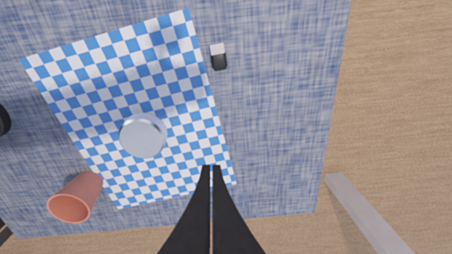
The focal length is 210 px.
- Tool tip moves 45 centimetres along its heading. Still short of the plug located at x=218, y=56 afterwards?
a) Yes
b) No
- b
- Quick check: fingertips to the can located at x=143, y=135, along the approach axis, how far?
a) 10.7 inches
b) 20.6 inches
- a
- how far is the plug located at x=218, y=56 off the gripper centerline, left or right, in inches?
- 0.4 inches to the right.
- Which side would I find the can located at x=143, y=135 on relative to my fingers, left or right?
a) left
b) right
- a
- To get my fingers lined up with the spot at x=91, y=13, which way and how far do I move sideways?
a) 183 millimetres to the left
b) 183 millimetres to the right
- a
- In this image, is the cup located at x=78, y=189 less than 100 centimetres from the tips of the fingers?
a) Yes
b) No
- a
